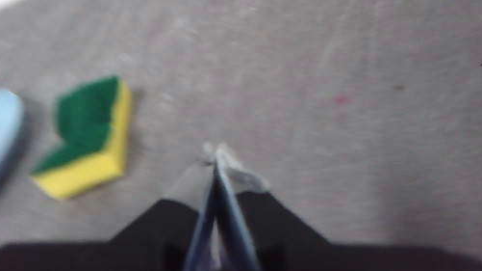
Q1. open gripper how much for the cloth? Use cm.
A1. Around 6.4 cm, I'd say.

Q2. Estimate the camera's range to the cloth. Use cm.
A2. Depth: 33.8 cm.

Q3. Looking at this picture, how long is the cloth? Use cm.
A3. My estimate is 11.0 cm.

